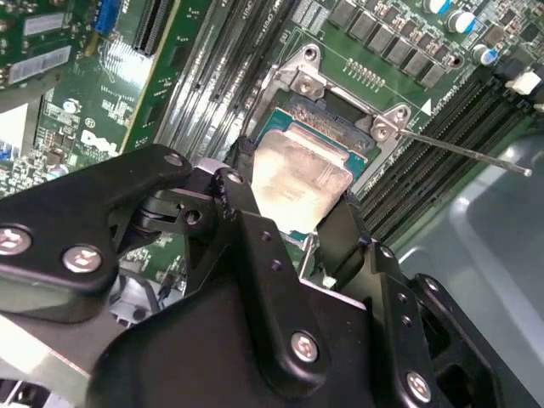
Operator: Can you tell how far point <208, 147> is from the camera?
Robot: 183 mm
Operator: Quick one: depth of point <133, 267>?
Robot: 241 mm
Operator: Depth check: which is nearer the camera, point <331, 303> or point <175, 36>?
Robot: point <331, 303>
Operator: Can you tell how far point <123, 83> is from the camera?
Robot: 166 mm
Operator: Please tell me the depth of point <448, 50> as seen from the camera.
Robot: 154 mm
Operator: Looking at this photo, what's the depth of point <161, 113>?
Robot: 166 mm
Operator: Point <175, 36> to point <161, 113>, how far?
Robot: 44 mm
